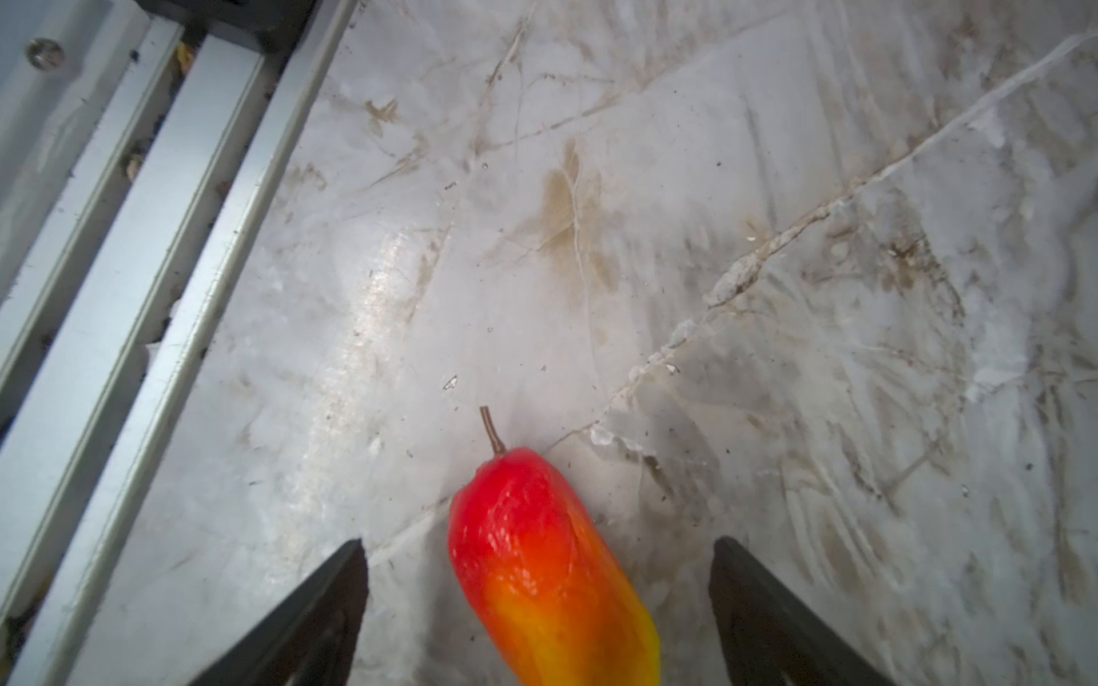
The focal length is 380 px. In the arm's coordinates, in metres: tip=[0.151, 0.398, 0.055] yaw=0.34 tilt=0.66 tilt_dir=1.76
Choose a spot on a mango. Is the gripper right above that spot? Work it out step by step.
Mango: at (546, 565)
Where the gripper would land: (536, 556)
Error right in the picture ≈ 0.003 m
Error up in the picture ≈ -0.002 m
Picture right, in the arm's axes = (cos(yaw), sin(yaw)) = (cos(0.34), sin(0.34)) = (0.943, 0.333)
Picture up, in the arm's axes = (-sin(yaw), cos(yaw)) = (-0.333, 0.943)
Move = error right × picture right + error up × picture up = 0.003 × (0.943, 0.333) + (-0.002) × (-0.333, 0.943) = (0.003, -0.001) m
New position = tip + move = (0.151, 0.398) + (0.003, -0.001) = (0.154, 0.397) m
Distance to move = √(0.003² + (-0.001)²) = 0.003 m
Lined up (within 0.02 m)? 0.003 < 0.02, so yes
